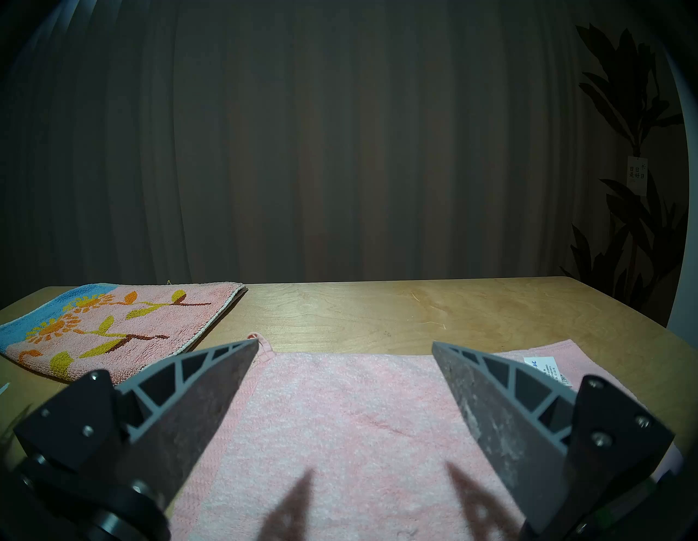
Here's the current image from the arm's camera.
The range from the camera to pixel (493, 135) is 87.0cm.
The range from the camera to pixel (182, 337) is 28.6cm.
The range from the camera to pixel (496, 170) is 90.2cm.
The range from the camera to pixel (397, 141) is 88.7cm.
The range from the camera to pixel (538, 78) is 79.7cm.
The range from the camera to pixel (303, 59) is 83.2cm.
The estimated depth of pixel (232, 335) from the camera is 31.4cm.
